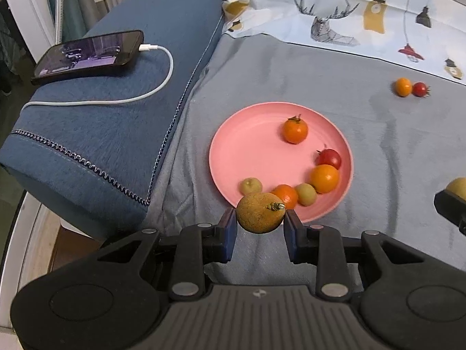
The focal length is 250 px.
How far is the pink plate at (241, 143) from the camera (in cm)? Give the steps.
Physical span ≈ 19.9 cm
Opposite edges: (211, 142), (352, 175)
Span in the image = √((352 - 211)² + (175 - 142)²) = 145 px
Depth = focal length · physical span / span in the image = 250 · 19.9 / 145 = 34.3 cm
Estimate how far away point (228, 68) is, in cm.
46.5
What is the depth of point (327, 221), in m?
0.32
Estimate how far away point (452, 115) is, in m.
0.44
